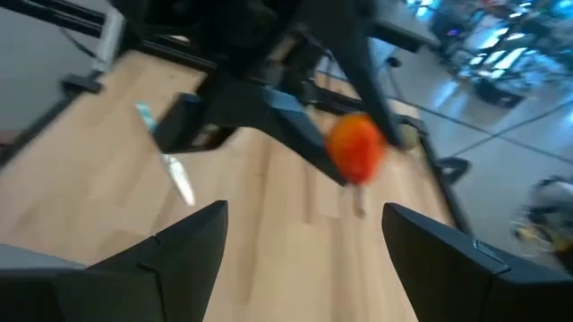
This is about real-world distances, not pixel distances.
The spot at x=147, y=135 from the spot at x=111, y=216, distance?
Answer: Around 15.8 centimetres.
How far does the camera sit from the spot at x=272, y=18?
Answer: Roughly 14.4 centimetres from the viewpoint.
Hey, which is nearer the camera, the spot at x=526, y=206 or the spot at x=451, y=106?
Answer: Going with the spot at x=526, y=206.
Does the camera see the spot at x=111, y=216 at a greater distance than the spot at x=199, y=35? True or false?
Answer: True
